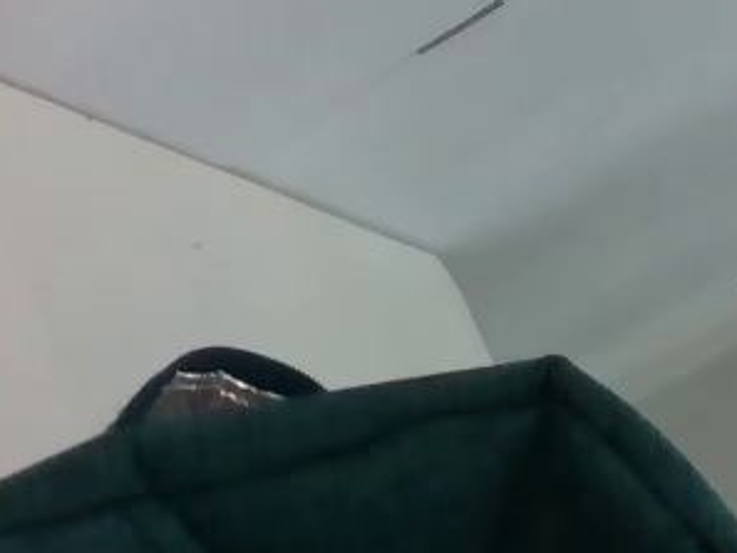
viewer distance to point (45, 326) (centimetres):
48.7
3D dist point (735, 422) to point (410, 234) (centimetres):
67.8
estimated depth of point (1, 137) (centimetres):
52.6
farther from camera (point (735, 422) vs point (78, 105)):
point (735, 422)
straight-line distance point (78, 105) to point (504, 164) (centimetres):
27.1
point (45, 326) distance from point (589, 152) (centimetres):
39.3
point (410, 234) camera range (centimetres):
83.4
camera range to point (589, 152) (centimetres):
80.4
